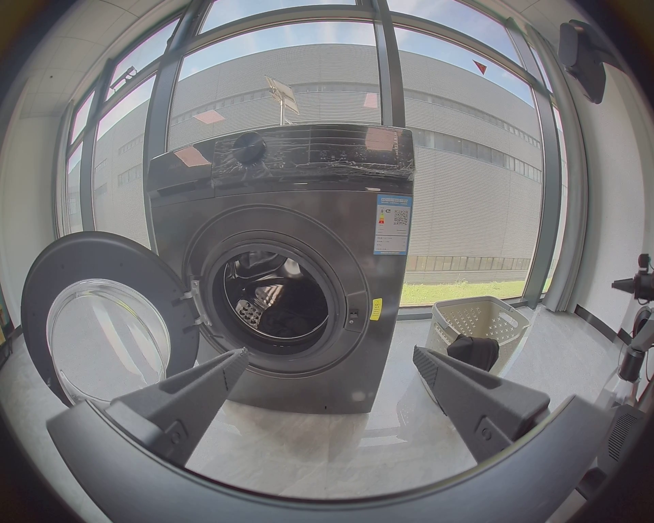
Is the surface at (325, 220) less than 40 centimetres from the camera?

yep

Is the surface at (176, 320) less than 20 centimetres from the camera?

nope

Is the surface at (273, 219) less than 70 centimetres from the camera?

yep

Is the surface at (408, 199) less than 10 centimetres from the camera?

nope

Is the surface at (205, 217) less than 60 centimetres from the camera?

yep

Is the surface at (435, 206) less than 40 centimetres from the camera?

nope

